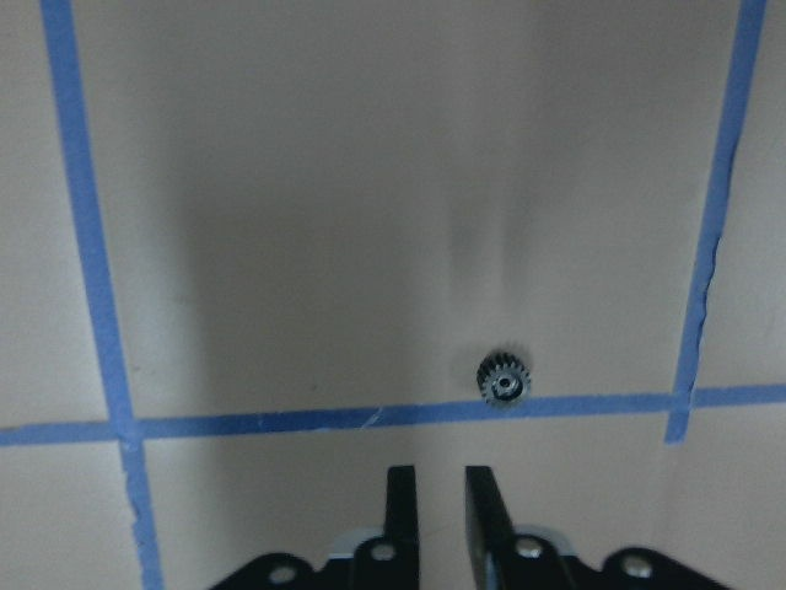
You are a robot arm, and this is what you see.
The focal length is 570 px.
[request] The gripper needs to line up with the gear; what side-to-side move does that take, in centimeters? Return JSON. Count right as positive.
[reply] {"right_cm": 3.2}
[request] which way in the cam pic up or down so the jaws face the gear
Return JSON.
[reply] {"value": "up"}
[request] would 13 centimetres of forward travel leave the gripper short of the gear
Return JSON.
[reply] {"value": false}
